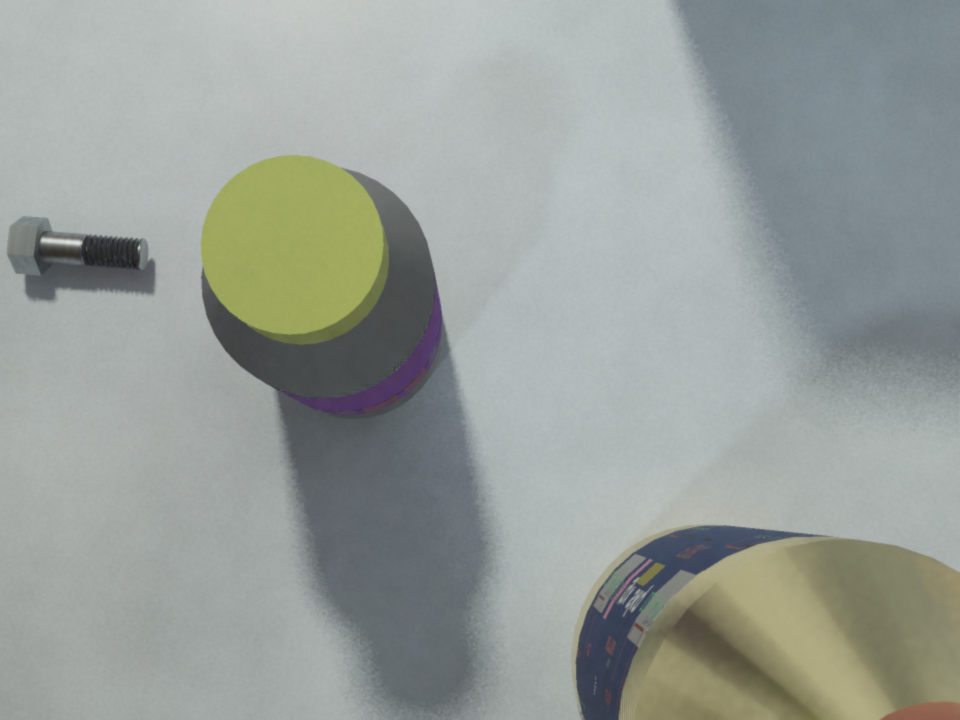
Along the camera's viewing axis, the bottle located at (x=322, y=286) is 7.8 inches out.
The z-distance from the camera to the bolt located at (x=69, y=248) is 11.6 inches.
The distance from the camera to point (x=581, y=640) is 10.7 inches.
Along the camera's viewing axis, point (x=263, y=320) is 7.8 inches out.
Looking at point (x=899, y=298) and point (x=750, y=647), what sits nearer the lens is point (x=750, y=647).
